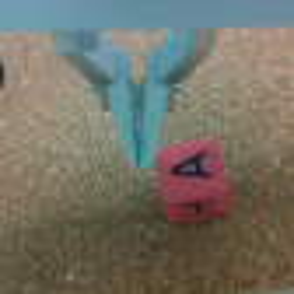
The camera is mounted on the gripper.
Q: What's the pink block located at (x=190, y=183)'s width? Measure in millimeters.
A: around 31 mm
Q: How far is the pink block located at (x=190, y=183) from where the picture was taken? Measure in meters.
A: around 0.190 m
